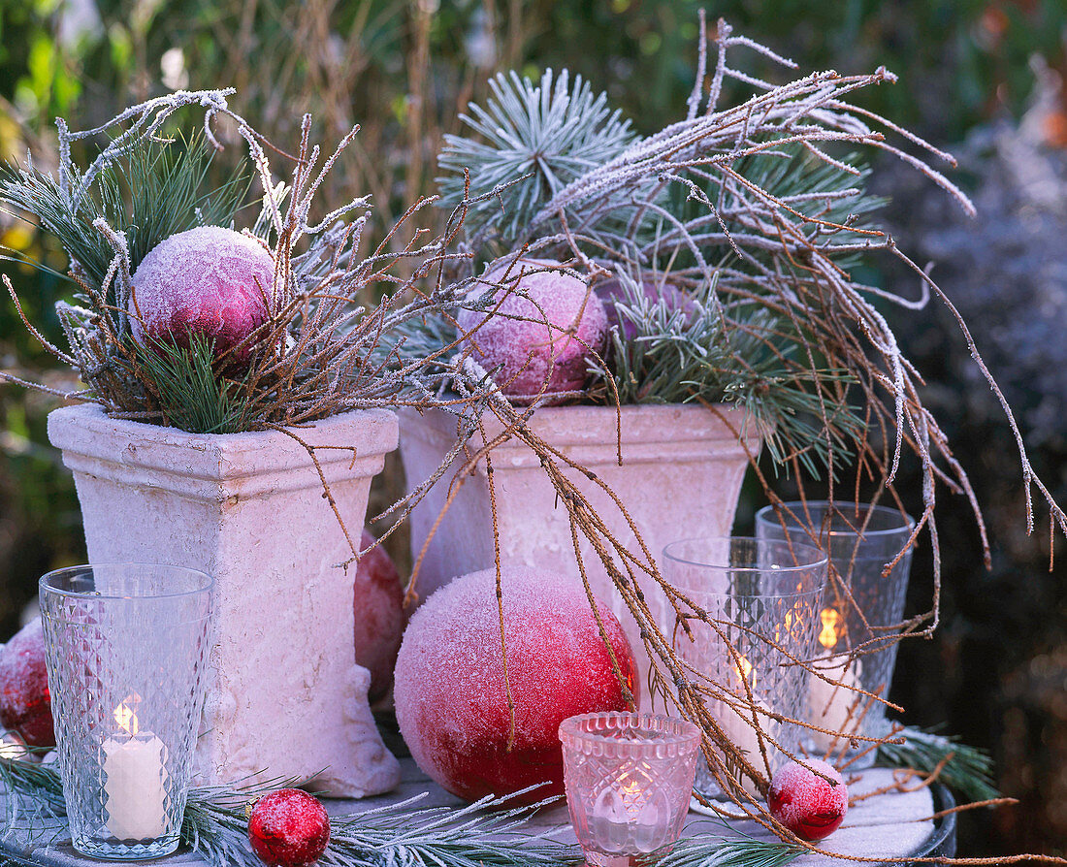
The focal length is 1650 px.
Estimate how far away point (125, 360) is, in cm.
85.8
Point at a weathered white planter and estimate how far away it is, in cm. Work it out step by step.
Position in the image: (253, 575)
Opposite edges: (170, 428), (362, 795)
Span in the image = √((362 − 170)² + (795 − 428)²) = 414 px
Physical span ≈ 21.6 cm
Distance from the camera = focal length × physical span / span in the image = 1650 × 21.6 / 414 = 86.1 cm
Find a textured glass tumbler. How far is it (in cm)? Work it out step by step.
Position in the image: (126, 699)
Opposite edges: (124, 859), (126, 563)
Span in the image = √((126 − 124)² + (859 − 563)²) = 296 px
Physical span ≈ 14.3 cm
Distance from the camera = focal length × physical span / span in the image = 1650 × 14.3 / 296 = 79.7 cm
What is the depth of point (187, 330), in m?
0.83
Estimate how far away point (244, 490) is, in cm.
82.2
